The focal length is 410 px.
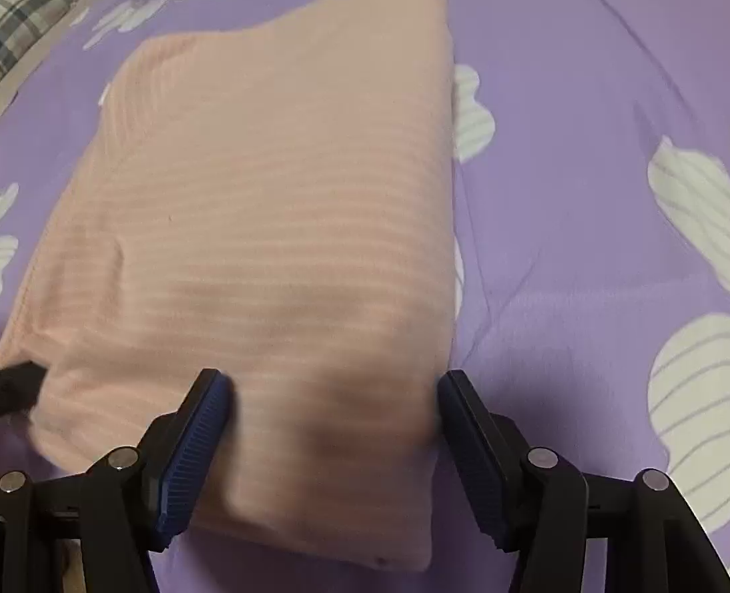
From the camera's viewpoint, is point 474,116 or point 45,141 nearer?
point 474,116

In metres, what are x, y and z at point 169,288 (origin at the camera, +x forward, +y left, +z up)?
(0.120, 0.062, 0.002)

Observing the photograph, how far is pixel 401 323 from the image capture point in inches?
4.12

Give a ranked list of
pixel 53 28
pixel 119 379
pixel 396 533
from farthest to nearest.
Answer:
pixel 53 28
pixel 119 379
pixel 396 533

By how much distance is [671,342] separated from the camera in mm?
109

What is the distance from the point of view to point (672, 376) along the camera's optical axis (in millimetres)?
105

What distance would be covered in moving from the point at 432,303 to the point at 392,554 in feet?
0.226

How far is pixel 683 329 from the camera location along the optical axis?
109mm

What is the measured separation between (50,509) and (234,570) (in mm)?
71

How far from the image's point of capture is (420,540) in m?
0.096

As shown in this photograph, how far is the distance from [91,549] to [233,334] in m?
0.071

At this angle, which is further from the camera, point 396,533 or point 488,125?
point 488,125

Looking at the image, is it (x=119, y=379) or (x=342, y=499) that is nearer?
(x=342, y=499)

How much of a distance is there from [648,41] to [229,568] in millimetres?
344

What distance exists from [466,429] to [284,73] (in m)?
0.152

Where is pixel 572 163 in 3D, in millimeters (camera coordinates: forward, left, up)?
(145, -84, 52)

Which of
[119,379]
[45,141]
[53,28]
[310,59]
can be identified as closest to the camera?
[119,379]

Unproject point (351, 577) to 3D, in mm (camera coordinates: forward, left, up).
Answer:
(102, 3, -84)

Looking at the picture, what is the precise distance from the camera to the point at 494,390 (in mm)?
116

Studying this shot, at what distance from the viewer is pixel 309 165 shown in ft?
0.408

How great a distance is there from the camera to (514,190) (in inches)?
5.69

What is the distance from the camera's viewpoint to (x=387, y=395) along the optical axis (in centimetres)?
10.1

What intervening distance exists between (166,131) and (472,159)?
0.130 metres
